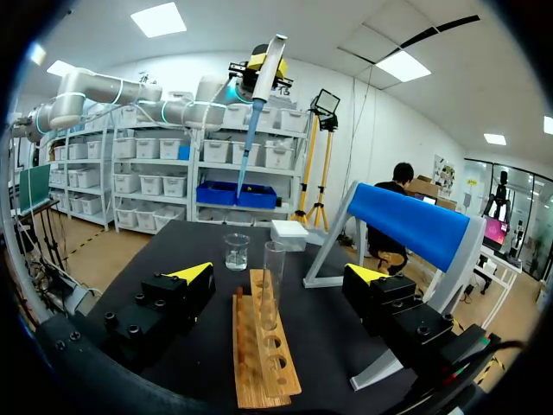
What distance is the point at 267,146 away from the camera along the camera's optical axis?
1.779 metres

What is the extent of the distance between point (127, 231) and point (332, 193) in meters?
2.974

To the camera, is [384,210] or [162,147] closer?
[384,210]

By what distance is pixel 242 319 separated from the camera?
230mm

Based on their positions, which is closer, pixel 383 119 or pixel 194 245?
pixel 194 245

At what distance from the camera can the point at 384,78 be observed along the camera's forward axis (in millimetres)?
1954

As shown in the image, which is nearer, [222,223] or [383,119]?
[222,223]

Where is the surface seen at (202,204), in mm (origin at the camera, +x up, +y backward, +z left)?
(-18, -1817, 823)

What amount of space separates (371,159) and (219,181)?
2304 millimetres

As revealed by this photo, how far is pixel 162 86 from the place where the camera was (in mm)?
1816

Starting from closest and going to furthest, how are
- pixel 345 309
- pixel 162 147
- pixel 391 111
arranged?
pixel 345 309
pixel 162 147
pixel 391 111

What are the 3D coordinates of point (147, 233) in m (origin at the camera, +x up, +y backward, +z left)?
(-0.404, -1.889, 1.725)

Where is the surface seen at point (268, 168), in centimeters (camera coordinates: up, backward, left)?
(35.8, -186.8, 12.3)

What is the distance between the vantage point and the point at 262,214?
2.348 m

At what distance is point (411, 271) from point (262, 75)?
8.471 feet

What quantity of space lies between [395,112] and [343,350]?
353.7 centimetres

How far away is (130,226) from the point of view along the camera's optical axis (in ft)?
5.586

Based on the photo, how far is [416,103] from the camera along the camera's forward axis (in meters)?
2.285

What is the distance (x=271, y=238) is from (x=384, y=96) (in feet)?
10.549

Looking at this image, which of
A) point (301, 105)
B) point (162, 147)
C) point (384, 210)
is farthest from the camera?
point (301, 105)

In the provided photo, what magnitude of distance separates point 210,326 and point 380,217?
1.154 ft

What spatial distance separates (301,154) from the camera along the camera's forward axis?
7.325ft

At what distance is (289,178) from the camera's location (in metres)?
2.443
